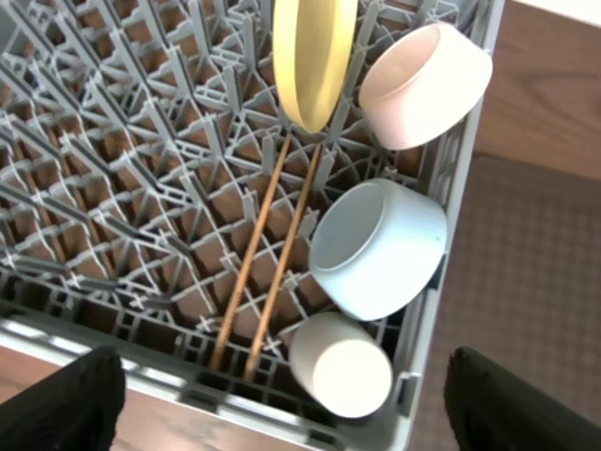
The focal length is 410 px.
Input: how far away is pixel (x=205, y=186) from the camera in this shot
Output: ~0.411 m
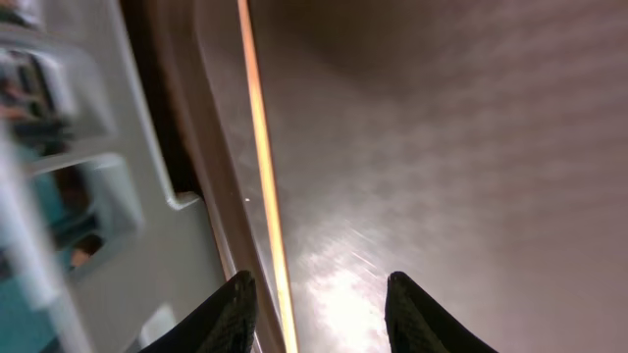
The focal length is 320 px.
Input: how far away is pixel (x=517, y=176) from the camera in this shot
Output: ~0.183 m
